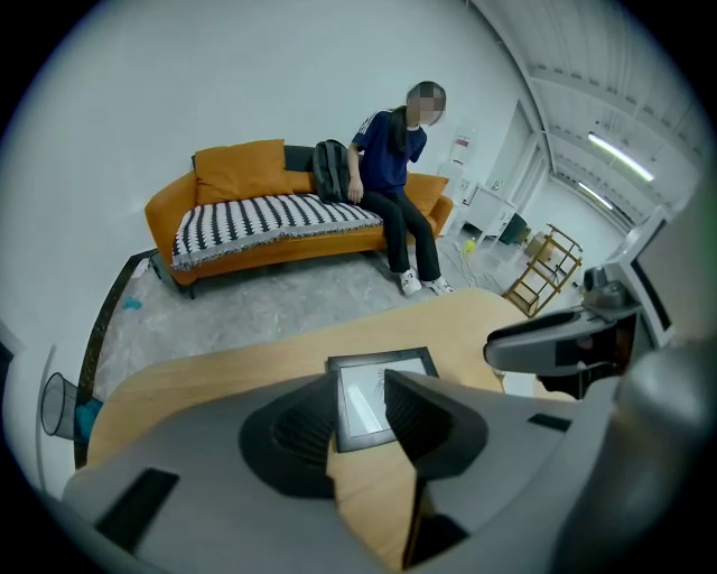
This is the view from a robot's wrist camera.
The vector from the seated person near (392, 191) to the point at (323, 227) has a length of 52.2 cm.
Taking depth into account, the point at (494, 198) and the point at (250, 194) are 287.5 cm apart.
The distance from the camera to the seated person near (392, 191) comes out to 93.6 cm.
